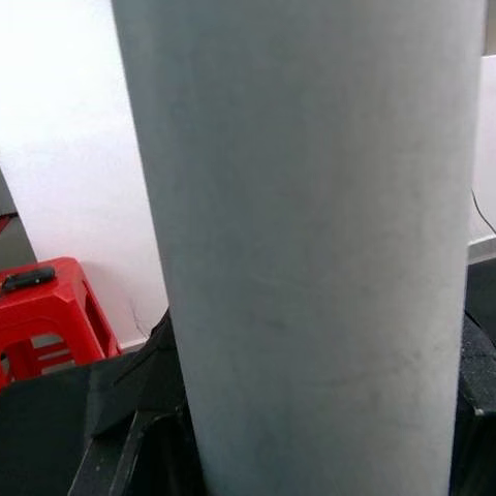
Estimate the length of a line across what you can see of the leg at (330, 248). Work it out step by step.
True span ≈ 4.0 cm
Edges: (158, 248), (466, 248)
Span in pixels = 466 - 158 = 308 px
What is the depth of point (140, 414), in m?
0.06
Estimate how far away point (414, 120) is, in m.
0.04
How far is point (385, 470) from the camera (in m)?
0.05
